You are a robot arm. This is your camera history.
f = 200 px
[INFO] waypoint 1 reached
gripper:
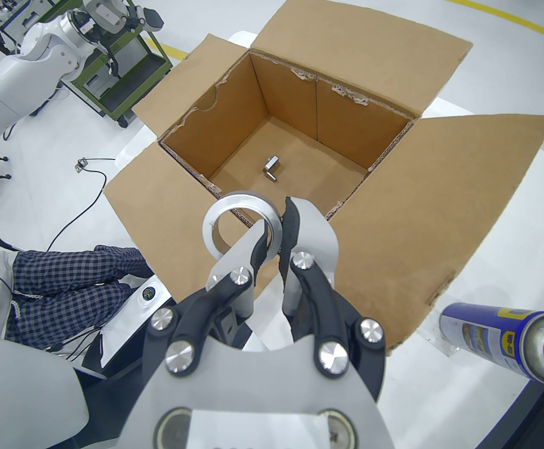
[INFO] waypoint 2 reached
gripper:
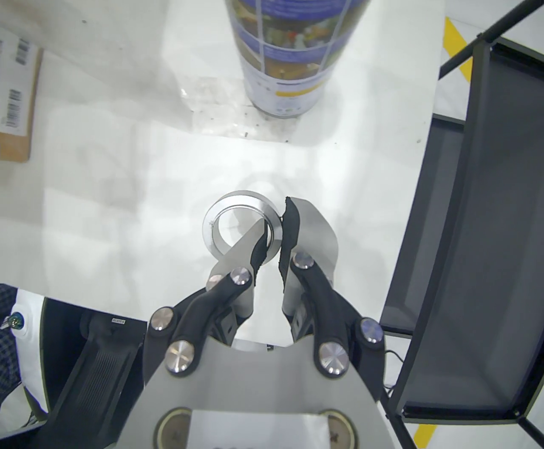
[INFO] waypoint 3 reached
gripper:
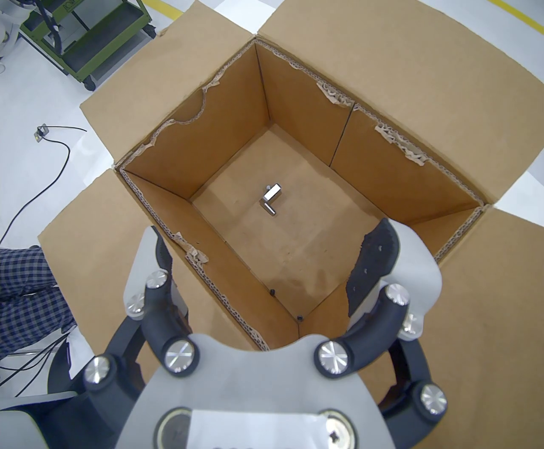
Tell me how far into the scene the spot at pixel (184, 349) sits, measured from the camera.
0.057 m
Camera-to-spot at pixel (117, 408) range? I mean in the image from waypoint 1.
0.495 m
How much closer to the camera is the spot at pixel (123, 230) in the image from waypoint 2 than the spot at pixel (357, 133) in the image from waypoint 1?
0.136 m
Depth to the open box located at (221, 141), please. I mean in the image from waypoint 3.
0.328 m
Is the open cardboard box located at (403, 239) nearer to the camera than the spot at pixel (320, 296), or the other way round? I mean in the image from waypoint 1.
The spot at pixel (320, 296)
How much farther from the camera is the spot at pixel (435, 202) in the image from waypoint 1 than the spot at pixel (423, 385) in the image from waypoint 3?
0.107 m
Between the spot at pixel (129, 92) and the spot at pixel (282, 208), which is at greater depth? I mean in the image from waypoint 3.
The spot at pixel (282, 208)
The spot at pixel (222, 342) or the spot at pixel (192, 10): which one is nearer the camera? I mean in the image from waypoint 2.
The spot at pixel (222, 342)
